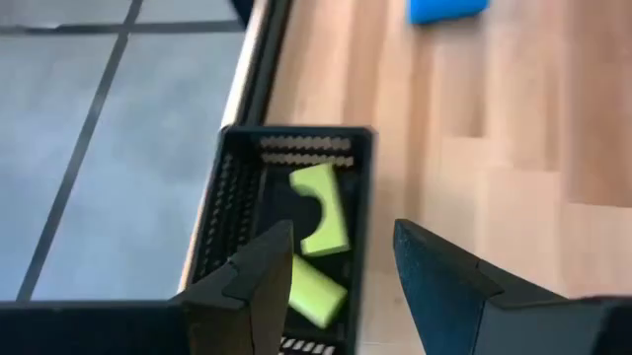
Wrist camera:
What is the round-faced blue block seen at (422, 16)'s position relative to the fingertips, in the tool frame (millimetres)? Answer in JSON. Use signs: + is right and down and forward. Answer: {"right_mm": 80, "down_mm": -96, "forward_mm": 216}
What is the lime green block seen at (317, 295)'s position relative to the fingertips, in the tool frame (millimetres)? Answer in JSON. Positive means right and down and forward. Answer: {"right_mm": -11, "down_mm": 92, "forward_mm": 80}
